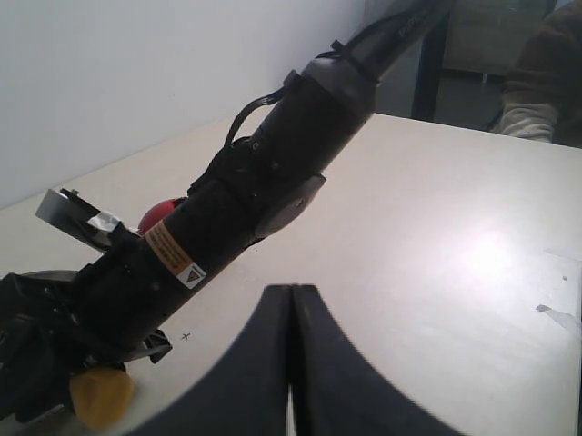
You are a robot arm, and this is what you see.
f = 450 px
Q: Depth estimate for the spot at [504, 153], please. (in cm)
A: 81.3 centimeters
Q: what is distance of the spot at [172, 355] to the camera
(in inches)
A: 15.9 inches
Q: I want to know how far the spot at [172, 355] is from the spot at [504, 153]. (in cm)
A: 67.7 centimeters
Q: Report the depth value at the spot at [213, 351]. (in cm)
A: 40.7 centimeters
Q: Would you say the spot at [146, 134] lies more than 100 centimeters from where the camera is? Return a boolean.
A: false
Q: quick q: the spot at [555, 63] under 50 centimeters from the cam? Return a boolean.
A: false
